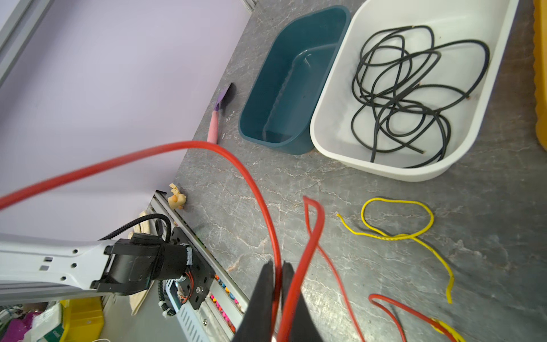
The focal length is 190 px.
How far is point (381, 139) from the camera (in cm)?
26.3
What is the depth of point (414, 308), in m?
0.192
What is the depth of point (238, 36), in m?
0.720
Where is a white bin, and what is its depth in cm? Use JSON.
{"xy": [328, 88], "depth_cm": 27.1}
